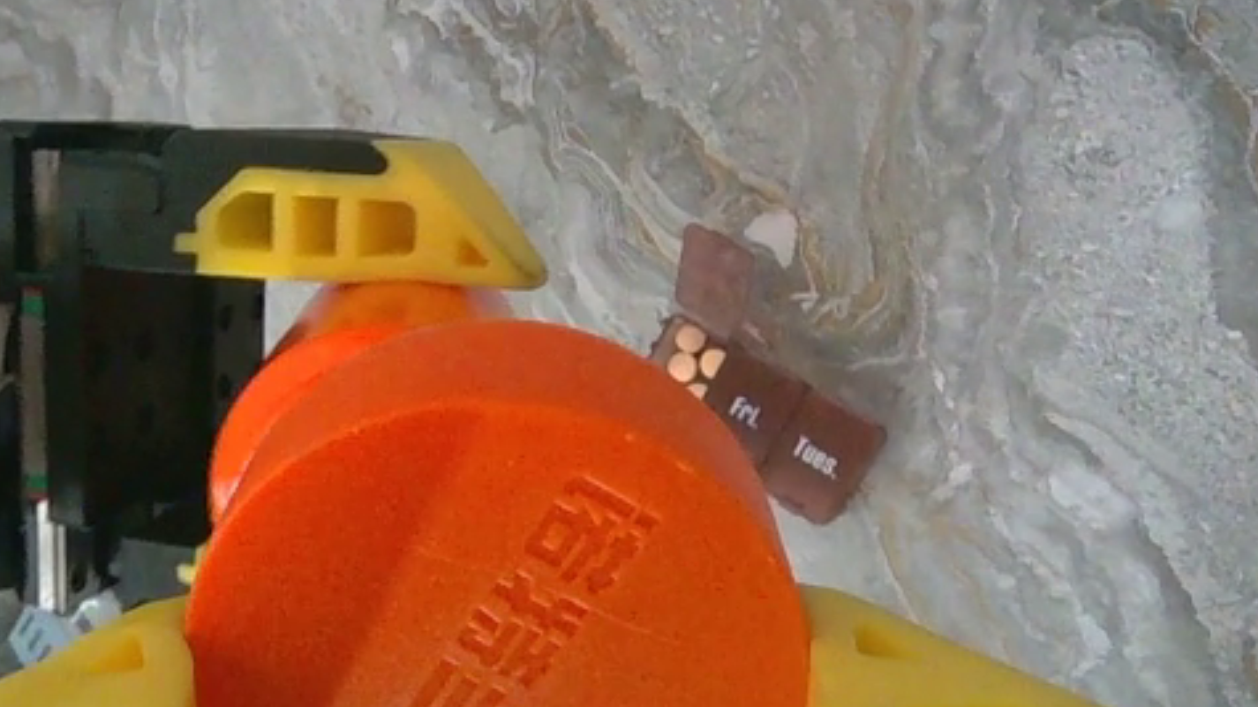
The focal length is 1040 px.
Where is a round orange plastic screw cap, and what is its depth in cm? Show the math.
Pixel: (496, 626)
Endpoints: (189, 612), (801, 612)
Apparent size = 801 − 189 = 612 px
Actual size ≈ 4.7 cm
Distance = focal length × actual size / apparent size = 1040 × 4.7 / 612 = 8.0 cm
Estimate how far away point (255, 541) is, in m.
0.08
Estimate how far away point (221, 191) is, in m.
0.18
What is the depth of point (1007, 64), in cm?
35.2
